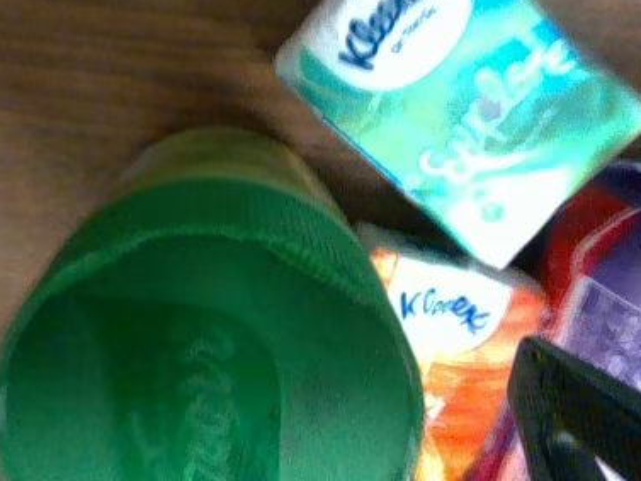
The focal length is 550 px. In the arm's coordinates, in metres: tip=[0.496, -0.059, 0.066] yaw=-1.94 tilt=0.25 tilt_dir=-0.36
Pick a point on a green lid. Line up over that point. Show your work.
Green lid: at (208, 359)
Going straight down, the gripper lands at: (236, 371)
Error right in the picture ≈ -0.004 m
Error up in the picture ≈ 0.010 m
Picture right, in the arm's axes = (cos(yaw), sin(yaw)) = (cos(-1.94), sin(-1.94)) = (-0.361, -0.933)
Picture up, in the arm's axes = (-sin(yaw), cos(yaw)) = (0.933, -0.361)
Move = error right × picture right + error up × picture up = -0.004 × (-0.361, -0.933) + 0.010 × (0.933, -0.361) = (0.011, 0.000) m
Target = tip + move = (0.496, -0.059) + (0.011, 0.000) = (0.507, -0.059) m
Distance to move = √(0.011² + 0.000²) = 0.011 m
Lined up to begin with (within 0.02 m)? 0.011 < 0.02, so yes
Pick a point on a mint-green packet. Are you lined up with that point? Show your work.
Mint-green packet: at (431, 62)
Going straight down, the gripper lands at: (236, 371)
Error right in the picture ≈ 0.042 m
Error up in the picture ≈ 0.053 m
Picture right, in the arm's axes = (cos(yaw), sin(yaw)) = (cos(-1.94), sin(-1.94)) = (-0.361, -0.933)
Picture up, in the arm's axes = (-sin(yaw), cos(yaw)) = (0.933, -0.361)
Move = error right × picture right + error up × picture up = 0.042 × (-0.361, -0.933) + 0.053 × (0.933, -0.361) = (0.034, -0.058) m
Target = tip + move = (0.496, -0.059) + (0.034, -0.058) = (0.530, -0.117) m
Distance to move = √(0.034² + (-0.058)²) = 0.067 m
Lined up (within 0.02 m)? 0.067 ≥ 0.02, so no
